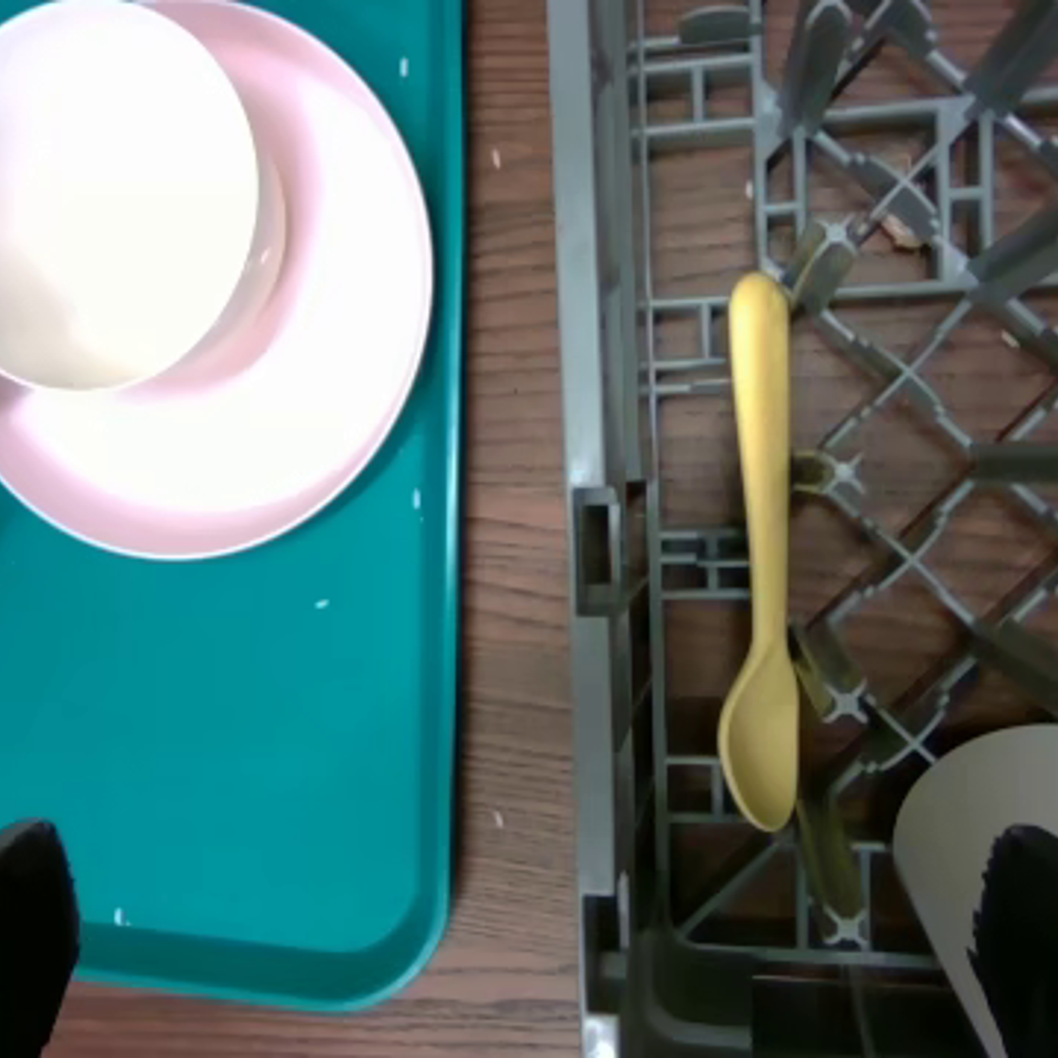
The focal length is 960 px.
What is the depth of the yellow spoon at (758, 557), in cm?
25.3
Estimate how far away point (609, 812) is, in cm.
21.8
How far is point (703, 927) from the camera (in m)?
0.305
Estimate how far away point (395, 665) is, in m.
0.332
